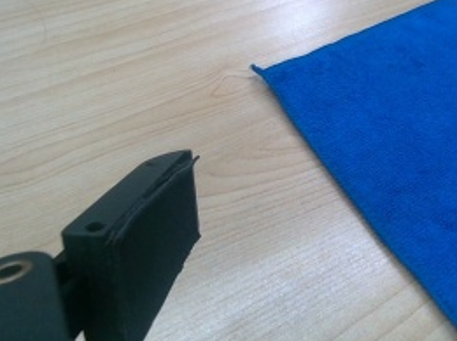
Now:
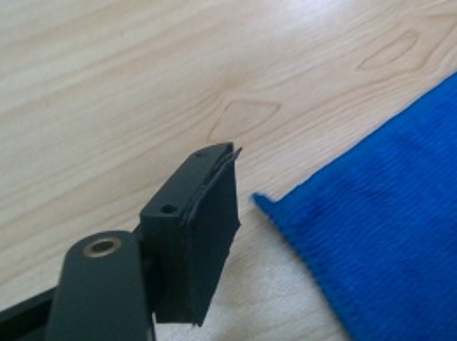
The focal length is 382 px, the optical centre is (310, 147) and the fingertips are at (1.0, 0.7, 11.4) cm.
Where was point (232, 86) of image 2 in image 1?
[227, 67]
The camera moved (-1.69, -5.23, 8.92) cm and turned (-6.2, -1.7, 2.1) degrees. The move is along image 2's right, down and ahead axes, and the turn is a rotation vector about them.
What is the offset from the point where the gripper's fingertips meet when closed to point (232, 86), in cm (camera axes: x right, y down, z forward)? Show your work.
Same point in image 1: (227, 67)
Lens distortion: small
Without the rotation = (227, 67) rotated by (6.2, 1.7, -2.1) degrees = (233, 26)
Parallax in y = 26 - 86 = -60 px
Pixels from centre = 26 - 147 = -121 px
Depth = (focal length * move down - pixels from centre * move ahead) / parallax = (382 * (-5.23) - (-121) * 8.92) / (-60) = (-1997.86 - (-1079.32)) / (-60) = -918.54 / (-60) = 15.3 cm
Right of the camera = (x - centre x) * depth / focal length = (232 - 310) * 15.3 / 382 = -3.1 cm
Down from the camera = (y - centre y) * depth / focal length = (86 - 147) * 15.3 / 382 = -2.4 cm
Offset = (right, down, depth) - fingertips = (-3.1, -2.4, 15.3) - (1.0, 0.7, 11.4) = (-4.1, -3.1, 3.9) cm
Would closing now pinch that exact spot? no
